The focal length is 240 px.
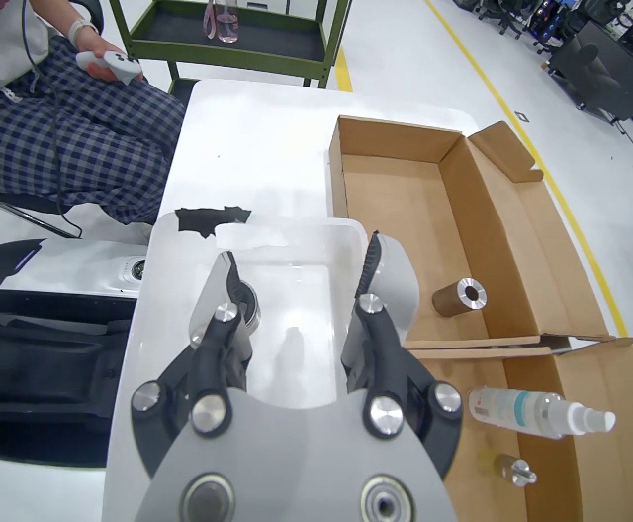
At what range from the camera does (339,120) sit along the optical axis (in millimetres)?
348

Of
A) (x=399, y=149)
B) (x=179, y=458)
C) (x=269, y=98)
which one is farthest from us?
(x=269, y=98)

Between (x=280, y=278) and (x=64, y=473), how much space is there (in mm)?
521

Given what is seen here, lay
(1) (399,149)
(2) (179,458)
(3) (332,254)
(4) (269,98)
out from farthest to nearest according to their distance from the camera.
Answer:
(4) (269,98) → (1) (399,149) → (3) (332,254) → (2) (179,458)

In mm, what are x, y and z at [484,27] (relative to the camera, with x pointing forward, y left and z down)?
(2612, -2258, -2788)

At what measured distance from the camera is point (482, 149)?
1.247 feet

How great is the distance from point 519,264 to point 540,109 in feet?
9.342

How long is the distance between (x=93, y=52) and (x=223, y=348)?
668 millimetres

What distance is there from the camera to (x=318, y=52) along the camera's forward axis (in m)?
0.868

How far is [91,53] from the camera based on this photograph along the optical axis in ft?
1.382

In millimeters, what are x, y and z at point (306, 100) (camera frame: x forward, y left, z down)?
(456, -2, -296)

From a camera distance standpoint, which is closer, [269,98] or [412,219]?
[412,219]

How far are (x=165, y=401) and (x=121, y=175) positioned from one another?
0.520 meters

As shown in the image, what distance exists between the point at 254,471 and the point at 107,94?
0.677 m

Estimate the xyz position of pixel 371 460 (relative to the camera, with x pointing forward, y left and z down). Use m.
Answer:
(0.050, -0.015, 0.046)

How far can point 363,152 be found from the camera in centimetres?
40.3

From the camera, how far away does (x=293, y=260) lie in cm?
31.0

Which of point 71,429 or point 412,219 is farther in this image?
point 71,429

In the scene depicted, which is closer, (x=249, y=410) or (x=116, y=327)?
(x=249, y=410)

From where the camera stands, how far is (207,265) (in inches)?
11.82

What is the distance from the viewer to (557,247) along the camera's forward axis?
0.396 meters

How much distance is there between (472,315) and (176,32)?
1.217 meters

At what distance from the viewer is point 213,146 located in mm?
383
